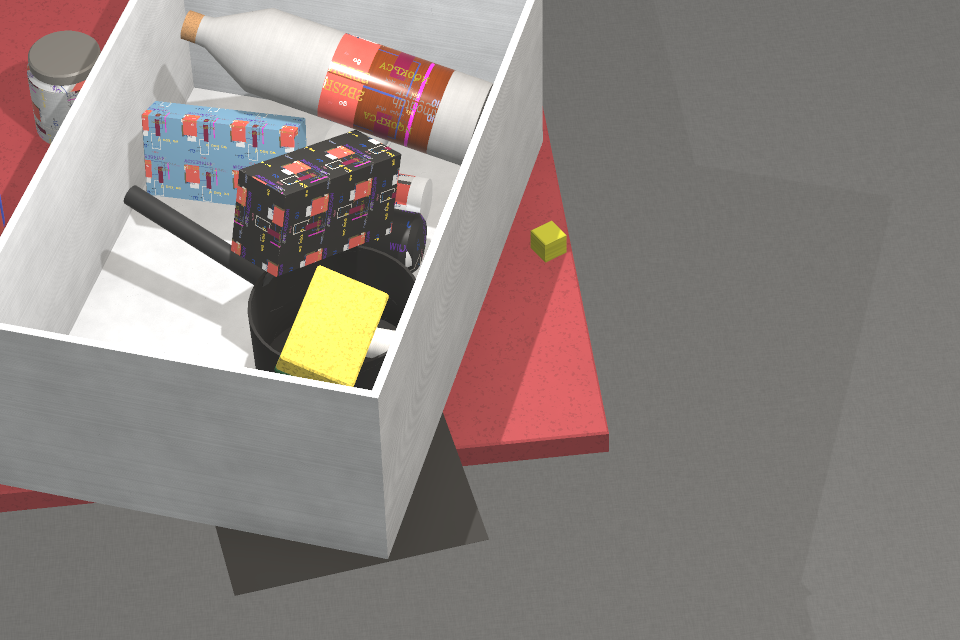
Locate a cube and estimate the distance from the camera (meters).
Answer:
(548, 241), 2.971 meters

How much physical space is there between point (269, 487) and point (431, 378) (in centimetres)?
19.6

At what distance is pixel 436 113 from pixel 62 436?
48.4 cm

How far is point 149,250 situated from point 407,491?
444mm

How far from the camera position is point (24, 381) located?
2667 millimetres

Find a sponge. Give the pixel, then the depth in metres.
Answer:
(332, 329), 2.731 metres

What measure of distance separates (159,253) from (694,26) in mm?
1698

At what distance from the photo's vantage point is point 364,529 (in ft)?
8.827

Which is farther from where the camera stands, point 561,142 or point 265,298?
point 561,142

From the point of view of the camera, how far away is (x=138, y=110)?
3.014 meters

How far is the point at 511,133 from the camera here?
9.648 ft

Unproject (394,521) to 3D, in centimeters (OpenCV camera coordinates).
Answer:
(-8.0, 18.8, 271.2)

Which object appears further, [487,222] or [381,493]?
[487,222]

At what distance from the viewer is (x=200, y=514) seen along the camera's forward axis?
2739mm

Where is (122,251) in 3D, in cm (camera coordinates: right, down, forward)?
(-37.0, -7.1, 300.5)

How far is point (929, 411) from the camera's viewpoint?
3.937 metres

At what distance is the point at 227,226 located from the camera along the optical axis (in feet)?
9.938

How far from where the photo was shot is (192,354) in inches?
114.15

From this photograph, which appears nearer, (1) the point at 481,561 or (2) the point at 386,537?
(2) the point at 386,537
